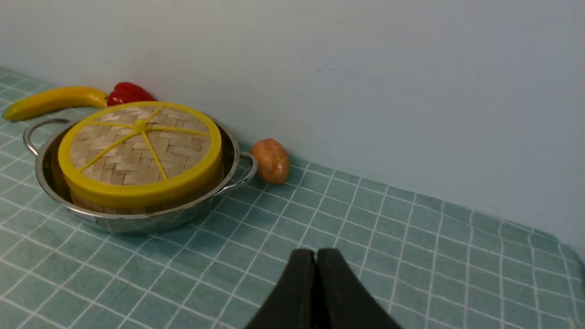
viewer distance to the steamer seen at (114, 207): 53.5 cm
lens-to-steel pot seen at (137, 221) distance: 53.6 cm
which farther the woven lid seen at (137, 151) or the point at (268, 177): The point at (268, 177)
